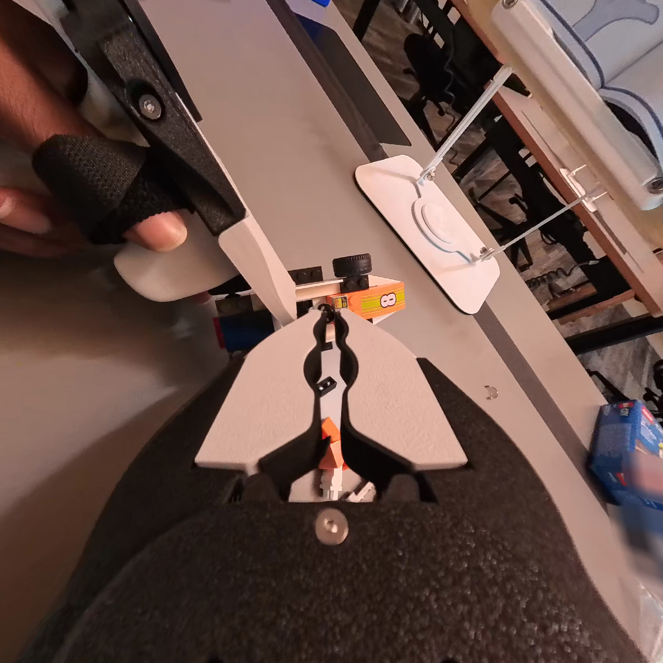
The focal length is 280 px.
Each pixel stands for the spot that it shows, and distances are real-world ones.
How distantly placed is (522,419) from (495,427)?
29.5 cm

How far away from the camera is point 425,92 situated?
1.845 metres

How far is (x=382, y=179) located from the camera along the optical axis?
35.2cm

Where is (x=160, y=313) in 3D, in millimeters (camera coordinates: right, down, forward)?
(-103, -11, 168)

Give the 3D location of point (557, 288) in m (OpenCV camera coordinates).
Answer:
(1.993, -0.382, 2.453)

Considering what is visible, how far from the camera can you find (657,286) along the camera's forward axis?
4.087ft

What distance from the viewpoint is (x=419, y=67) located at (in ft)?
5.747

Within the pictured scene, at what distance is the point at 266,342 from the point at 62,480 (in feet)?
0.373

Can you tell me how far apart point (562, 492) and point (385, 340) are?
32.9 centimetres

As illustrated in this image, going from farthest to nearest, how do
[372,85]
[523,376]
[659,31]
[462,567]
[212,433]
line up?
[372,85]
[523,376]
[659,31]
[212,433]
[462,567]

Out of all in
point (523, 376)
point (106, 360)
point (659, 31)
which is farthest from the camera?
point (523, 376)

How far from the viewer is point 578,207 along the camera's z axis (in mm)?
1149

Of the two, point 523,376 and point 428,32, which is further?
point 428,32

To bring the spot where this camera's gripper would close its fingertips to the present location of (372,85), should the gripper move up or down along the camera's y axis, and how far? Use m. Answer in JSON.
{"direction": "up", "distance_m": 0.401}

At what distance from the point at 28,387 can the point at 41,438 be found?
24mm

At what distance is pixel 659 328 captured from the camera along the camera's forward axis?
1.018 m

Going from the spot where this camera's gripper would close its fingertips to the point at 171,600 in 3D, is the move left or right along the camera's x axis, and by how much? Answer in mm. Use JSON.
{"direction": "left", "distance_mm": 24}

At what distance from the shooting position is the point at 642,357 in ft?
9.781

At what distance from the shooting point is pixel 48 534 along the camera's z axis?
0.375ft

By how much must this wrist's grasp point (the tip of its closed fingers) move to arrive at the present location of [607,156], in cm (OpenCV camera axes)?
(22.1, -13.1, 7.9)

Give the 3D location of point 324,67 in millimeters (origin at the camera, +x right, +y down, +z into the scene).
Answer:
(-10, -382, 403)

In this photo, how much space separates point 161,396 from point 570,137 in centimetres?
37.3

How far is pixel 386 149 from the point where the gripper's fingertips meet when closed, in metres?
0.366

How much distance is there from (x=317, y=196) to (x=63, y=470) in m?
0.275

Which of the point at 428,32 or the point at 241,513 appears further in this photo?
the point at 428,32

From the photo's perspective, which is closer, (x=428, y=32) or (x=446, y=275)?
(x=446, y=275)

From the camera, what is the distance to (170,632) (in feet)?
0.127
